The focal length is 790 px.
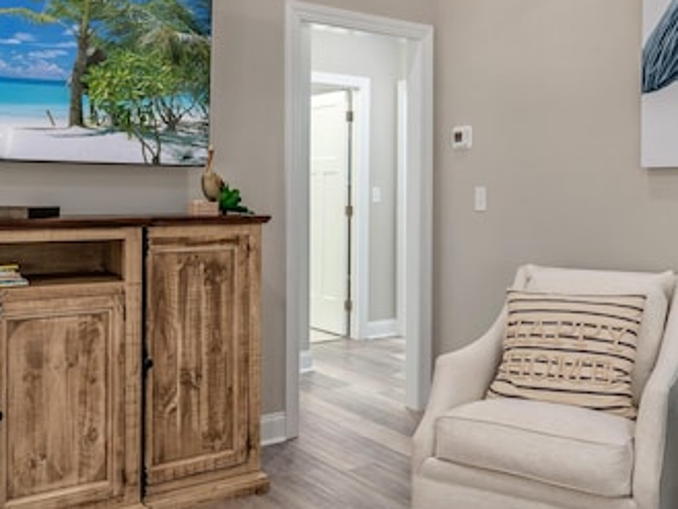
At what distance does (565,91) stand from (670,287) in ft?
3.46

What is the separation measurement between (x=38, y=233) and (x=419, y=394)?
7.56ft

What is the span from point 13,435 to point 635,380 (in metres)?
2.08

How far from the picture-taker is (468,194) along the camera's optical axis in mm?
4031

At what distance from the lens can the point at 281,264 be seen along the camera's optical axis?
3693 mm

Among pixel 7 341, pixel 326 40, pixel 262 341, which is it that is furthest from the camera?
pixel 326 40

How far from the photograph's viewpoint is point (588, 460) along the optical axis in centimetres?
221

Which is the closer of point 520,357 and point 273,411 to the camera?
point 520,357

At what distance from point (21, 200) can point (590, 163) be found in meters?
2.31

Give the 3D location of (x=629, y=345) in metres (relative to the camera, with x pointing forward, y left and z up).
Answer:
(2.64, -0.98, -0.30)

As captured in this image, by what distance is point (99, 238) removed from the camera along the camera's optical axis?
9.11ft

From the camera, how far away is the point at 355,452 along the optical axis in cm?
361

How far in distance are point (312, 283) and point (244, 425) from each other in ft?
11.4

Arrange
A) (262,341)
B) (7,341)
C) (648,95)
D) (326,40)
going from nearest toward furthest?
1. (7,341)
2. (648,95)
3. (262,341)
4. (326,40)

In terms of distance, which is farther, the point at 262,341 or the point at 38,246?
the point at 262,341

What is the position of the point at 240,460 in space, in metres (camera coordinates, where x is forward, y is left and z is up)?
(3.16, 0.38, -0.80)

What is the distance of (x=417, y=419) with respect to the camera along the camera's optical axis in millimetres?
4132

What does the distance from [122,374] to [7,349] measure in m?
0.39

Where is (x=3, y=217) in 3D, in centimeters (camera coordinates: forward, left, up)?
(261, 108, 12)

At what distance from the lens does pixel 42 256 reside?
302cm

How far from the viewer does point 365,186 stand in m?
6.04

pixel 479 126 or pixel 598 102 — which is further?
pixel 479 126

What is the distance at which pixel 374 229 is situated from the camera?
240 inches
